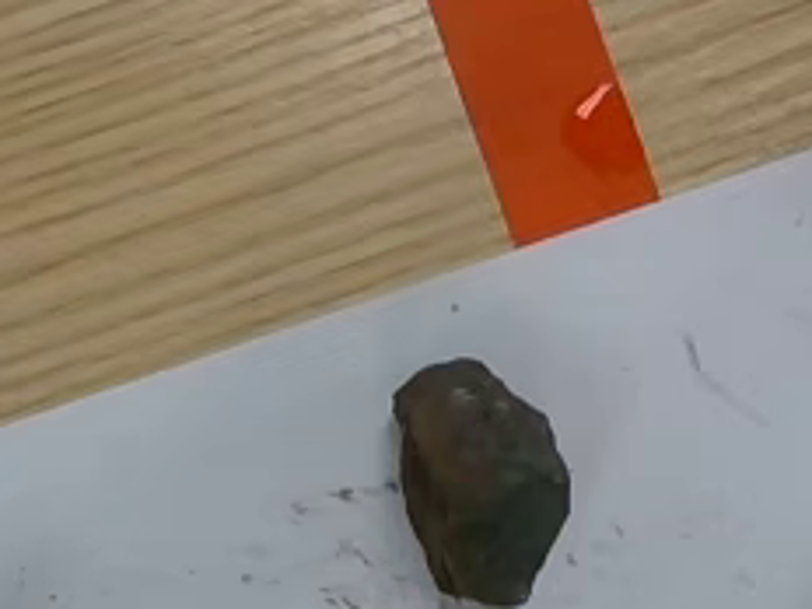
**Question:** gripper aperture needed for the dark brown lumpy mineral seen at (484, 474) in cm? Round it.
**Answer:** 2 centimeters

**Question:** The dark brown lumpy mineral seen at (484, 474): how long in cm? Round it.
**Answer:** 3 centimeters

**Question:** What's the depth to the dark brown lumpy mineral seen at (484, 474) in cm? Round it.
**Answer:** 16 centimeters

